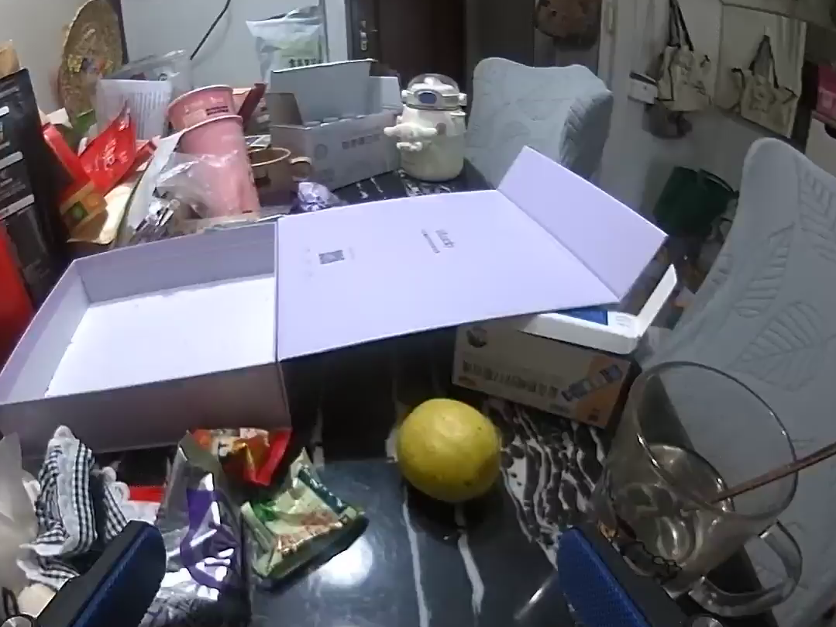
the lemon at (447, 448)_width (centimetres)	6.2
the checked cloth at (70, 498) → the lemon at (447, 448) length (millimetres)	192
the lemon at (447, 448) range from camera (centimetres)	23.7
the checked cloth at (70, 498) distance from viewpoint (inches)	7.8
